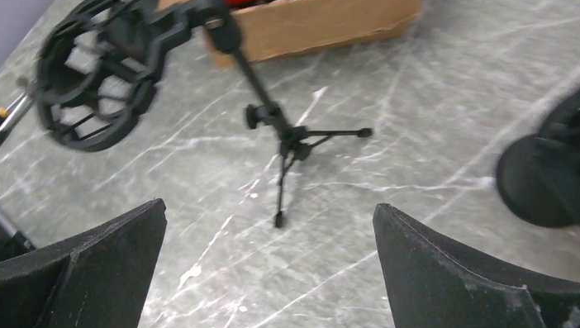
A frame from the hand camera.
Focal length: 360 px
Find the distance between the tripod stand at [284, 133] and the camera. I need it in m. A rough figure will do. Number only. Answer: 0.37
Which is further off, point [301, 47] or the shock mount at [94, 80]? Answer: point [301, 47]
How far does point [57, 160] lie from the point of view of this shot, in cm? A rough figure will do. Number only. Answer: 54
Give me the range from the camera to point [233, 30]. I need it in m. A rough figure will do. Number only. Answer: 0.19
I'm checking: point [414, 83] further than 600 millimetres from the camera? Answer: no
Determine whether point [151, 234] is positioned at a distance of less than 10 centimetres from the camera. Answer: no
